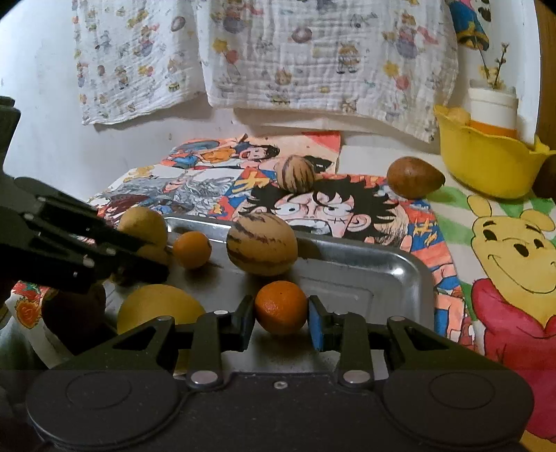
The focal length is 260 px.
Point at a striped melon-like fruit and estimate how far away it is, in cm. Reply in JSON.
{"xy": [261, 243], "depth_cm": 18.4}
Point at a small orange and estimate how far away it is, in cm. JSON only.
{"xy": [280, 303], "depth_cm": 13.4}
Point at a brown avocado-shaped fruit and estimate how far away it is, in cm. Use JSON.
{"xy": [412, 178], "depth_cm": 27.1}
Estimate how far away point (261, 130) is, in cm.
51.2
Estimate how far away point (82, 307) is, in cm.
14.7
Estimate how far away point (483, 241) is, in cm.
22.0
